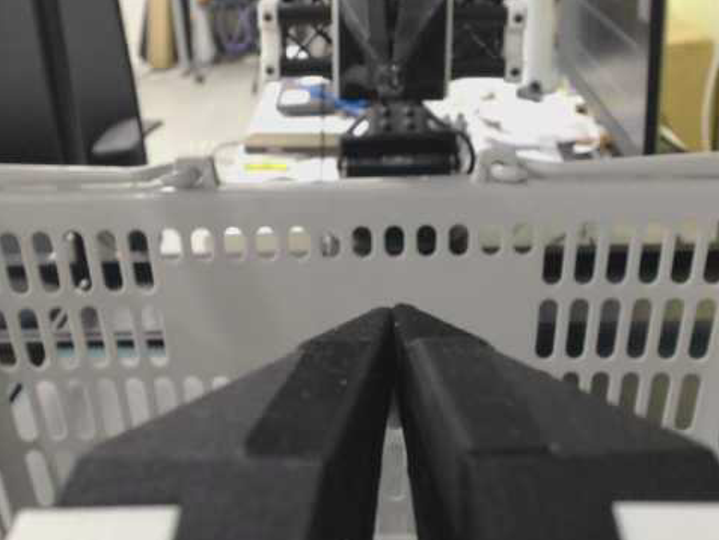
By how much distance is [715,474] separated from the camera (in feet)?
0.27

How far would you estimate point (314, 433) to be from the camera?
9.2cm

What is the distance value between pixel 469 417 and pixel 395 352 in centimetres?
4.4

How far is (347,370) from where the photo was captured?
0.12 m

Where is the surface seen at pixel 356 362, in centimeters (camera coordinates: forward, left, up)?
(11.8, 0.0, -1.1)

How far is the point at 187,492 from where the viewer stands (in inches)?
3.15

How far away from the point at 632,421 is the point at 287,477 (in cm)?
3.5

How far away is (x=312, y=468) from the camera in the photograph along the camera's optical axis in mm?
83

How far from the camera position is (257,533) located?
78 mm

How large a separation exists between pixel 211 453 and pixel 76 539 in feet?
0.04

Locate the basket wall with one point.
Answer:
(534, 332)

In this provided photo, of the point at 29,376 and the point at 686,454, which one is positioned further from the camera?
the point at 29,376

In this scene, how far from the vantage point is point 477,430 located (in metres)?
0.09

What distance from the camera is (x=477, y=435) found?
0.09 metres

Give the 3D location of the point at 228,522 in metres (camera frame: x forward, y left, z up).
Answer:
(0.078, 0.011, -0.020)

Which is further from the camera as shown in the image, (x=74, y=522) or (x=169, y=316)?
(x=169, y=316)
